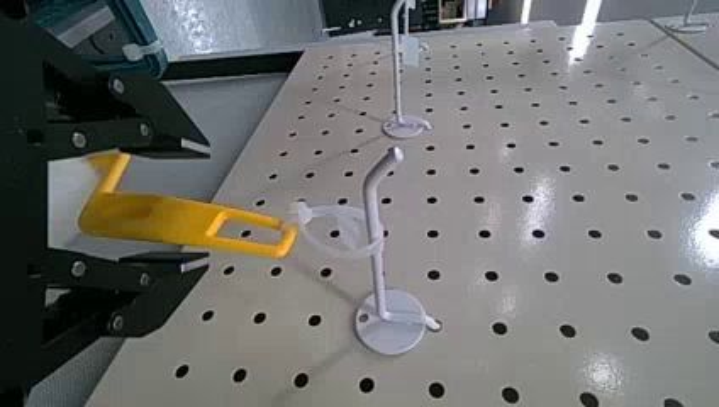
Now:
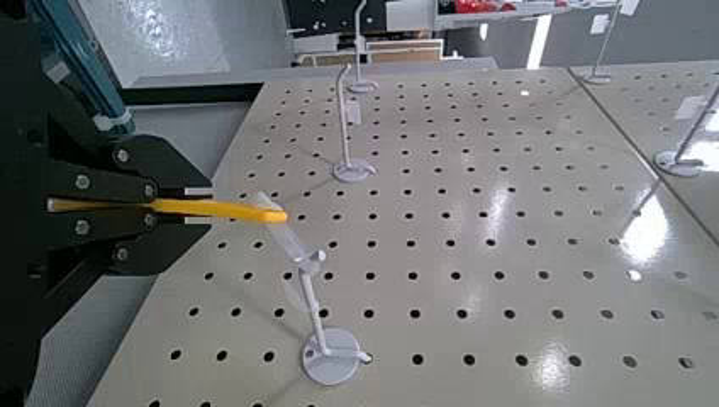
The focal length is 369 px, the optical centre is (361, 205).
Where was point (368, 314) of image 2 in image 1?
[433, 276]
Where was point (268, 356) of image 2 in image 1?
[314, 320]
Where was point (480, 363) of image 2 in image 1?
[582, 336]
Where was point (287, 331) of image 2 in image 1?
[336, 293]
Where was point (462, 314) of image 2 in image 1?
[551, 277]
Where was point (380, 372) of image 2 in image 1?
[453, 341]
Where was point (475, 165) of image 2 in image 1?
[549, 118]
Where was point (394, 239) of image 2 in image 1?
[459, 196]
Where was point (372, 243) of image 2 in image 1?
[432, 199]
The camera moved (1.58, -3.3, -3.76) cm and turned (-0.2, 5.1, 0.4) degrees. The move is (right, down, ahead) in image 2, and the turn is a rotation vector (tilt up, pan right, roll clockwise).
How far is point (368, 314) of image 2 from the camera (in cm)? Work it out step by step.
Same point in image 1: (433, 276)
Lens distortion: small
With the camera's turn undone = (433, 276) rotated by (0.2, -5.1, -0.4) degrees = (400, 273)
Parallax in y = 273 - 314 = -41 px
Pixels from centre = 273 - 205 = 68 px
Depth = (focal length * move down - pixels from centre * move ahead) / parallax = (369 * (-3.3) - 68 * (-3.76)) / (-41) = (-1217.7 - (-255.68)) / (-41) = -962.02 / (-41) = 23.5 cm
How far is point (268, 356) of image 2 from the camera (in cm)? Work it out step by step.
Same point in image 1: (314, 320)
Lens distortion: small
With the camera's turn undone = (314, 320) rotated by (0.2, -5.1, -0.4) degrees = (281, 321)
Parallax in y = 321 - 356 = -35 px
Pixels from centre = 321 - 205 = 116 px
Depth = (focal length * move down - pixels from centre * move ahead) / parallax = (369 * (-3.3) - 116 * (-3.76)) / (-35) = (-1217.7 - (-436.16)) / (-35) = -781.54 / (-35) = 22.3 cm
